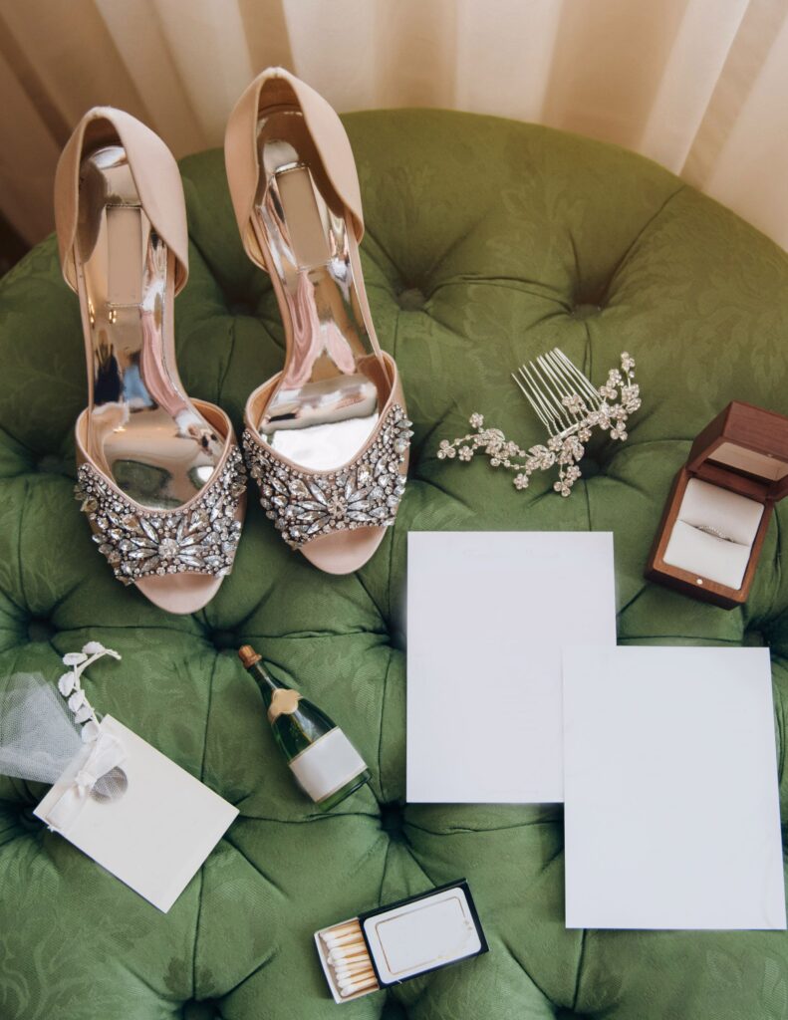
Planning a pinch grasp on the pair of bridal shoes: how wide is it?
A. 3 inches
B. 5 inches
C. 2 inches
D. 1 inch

B

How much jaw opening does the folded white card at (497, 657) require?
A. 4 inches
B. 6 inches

A

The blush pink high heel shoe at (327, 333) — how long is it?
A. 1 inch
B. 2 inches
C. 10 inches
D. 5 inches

C

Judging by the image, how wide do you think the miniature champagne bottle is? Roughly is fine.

1 inch

